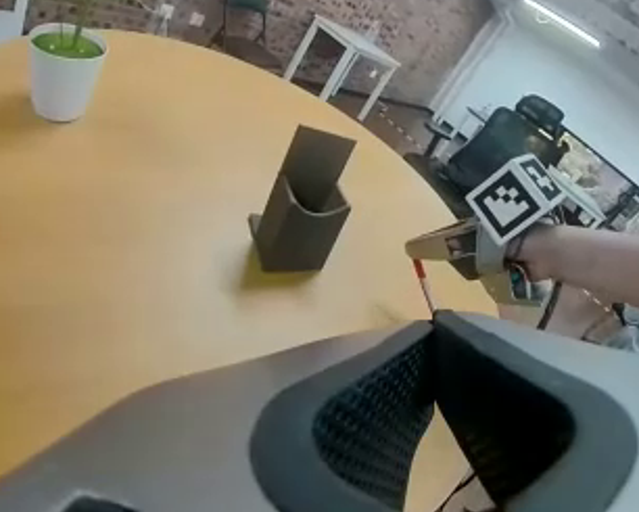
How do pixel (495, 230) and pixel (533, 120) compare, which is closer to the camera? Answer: pixel (495, 230)
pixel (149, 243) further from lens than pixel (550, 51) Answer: no
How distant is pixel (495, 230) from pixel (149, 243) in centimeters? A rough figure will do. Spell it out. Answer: thirty-six centimetres
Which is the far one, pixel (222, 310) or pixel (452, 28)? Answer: pixel (452, 28)
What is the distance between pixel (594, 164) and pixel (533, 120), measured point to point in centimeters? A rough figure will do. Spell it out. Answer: two hundred ninety-two centimetres
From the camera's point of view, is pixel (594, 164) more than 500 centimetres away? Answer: no
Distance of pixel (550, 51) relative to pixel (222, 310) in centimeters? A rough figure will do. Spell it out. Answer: five hundred five centimetres
